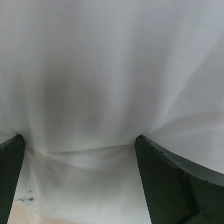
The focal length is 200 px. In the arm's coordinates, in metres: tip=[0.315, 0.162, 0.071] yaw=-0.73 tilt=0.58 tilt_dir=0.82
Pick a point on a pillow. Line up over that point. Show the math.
Pillow: pixel (82, 68)
Spot straight below the gripper: (79, 140)
Error right in the picture: about 0.001 m
Error up in the picture: about 0.052 m
Picture right, in the arm's axes = (cos(yaw), sin(yaw)) = (cos(-0.73), sin(-0.73)) = (0.745, -0.667)
Picture up, in the arm's axes = (-sin(yaw), cos(yaw)) = (0.667, 0.745)
Move = error right * picture right + error up * picture up = 0.001 * (0.745, -0.667) + 0.052 * (0.667, 0.745) = (0.035, 0.038) m
Target = tip + move = (0.315, 0.162) + (0.035, 0.038) = (0.350, 0.200) m
Length of the move = sqrt(0.035^2 + 0.038^2) = 0.052 m
Lined up already (within 0.02 m)? 0.052 >= 0.02, so no
